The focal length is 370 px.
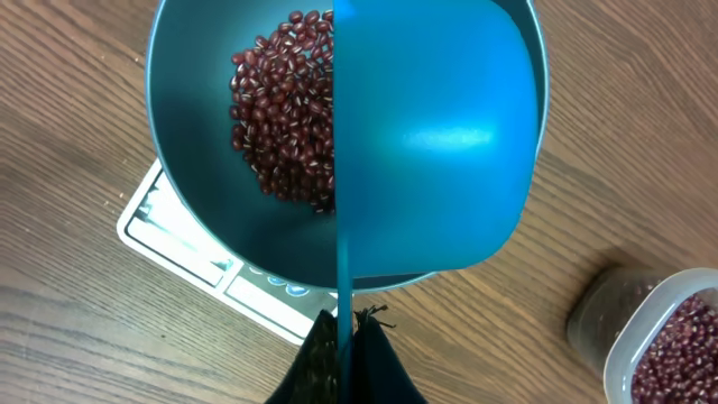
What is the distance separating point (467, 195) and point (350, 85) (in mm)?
36

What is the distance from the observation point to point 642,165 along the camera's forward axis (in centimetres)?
28.8

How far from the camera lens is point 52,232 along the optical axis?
23.4 centimetres

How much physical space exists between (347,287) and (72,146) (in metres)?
0.239

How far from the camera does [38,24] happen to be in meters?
0.215

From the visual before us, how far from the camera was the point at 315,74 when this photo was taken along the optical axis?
197 millimetres

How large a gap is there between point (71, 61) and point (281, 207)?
162 millimetres

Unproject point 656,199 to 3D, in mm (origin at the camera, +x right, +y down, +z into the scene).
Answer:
(246, -1, 294)

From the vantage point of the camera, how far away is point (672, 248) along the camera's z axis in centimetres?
30.3

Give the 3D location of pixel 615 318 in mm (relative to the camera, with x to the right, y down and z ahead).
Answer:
(181, 82, 251)

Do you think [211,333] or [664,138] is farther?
[664,138]

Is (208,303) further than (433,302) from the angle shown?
No

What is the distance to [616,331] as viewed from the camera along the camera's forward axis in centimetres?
24.4

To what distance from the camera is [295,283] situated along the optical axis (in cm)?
15.5

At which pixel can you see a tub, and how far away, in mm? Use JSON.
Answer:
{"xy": [600, 320], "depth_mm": 263}

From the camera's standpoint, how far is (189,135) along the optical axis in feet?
0.532

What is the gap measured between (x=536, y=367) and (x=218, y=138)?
0.303 m

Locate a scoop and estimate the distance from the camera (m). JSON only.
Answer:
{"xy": [438, 147], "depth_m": 0.080}
